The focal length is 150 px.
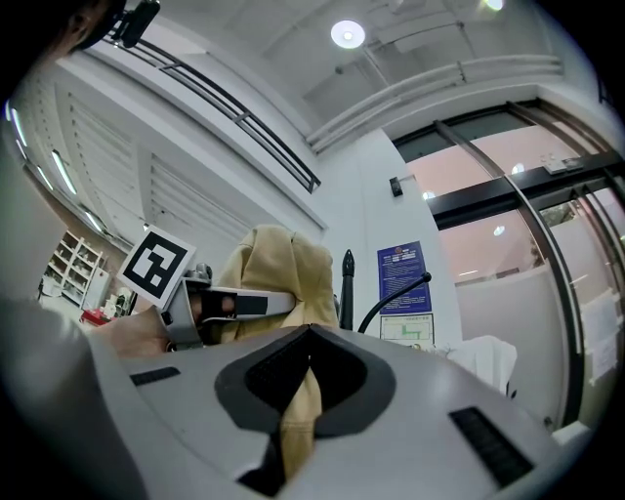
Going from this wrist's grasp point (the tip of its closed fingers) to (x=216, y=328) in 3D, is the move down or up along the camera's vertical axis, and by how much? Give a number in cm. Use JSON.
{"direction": "down", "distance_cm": 3.2}

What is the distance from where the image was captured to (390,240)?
1.002 meters

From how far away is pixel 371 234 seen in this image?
1144 millimetres

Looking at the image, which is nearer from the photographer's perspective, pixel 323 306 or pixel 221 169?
pixel 323 306

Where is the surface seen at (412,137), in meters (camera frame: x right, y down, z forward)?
(1.693, -1.946, 1.841)

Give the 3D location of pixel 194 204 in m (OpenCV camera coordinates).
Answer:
(-1.433, -0.575, 1.470)

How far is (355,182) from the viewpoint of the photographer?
5.343 feet

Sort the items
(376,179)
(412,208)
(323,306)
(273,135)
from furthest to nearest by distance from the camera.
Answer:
(273,135)
(376,179)
(412,208)
(323,306)

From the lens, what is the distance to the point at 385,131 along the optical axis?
6.374 ft

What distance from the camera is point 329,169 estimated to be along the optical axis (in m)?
2.257

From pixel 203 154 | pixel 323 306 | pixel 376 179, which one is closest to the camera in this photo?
pixel 323 306

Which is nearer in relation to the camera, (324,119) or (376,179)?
(376,179)

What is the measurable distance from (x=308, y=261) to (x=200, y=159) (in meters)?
1.118

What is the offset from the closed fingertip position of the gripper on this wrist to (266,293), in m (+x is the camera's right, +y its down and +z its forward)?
(-0.043, -0.008, 0.046)

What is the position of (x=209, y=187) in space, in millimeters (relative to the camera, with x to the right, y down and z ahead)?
(-821, -516, 979)

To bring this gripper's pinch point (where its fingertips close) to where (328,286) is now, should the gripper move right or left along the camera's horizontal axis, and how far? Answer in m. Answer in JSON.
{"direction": "right", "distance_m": 0.027}

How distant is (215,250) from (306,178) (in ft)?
7.041

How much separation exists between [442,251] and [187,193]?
2365mm

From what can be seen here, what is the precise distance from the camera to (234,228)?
1817 millimetres

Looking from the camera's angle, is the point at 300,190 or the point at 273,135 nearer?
the point at 300,190

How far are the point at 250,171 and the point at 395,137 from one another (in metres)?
2.527

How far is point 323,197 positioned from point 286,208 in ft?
2.724

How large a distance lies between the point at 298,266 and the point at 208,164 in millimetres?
1098

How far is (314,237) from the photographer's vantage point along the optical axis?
1.526 m

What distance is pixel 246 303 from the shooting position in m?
0.139

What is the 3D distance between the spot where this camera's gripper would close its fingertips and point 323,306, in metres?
0.077

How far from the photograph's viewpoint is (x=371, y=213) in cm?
124.2
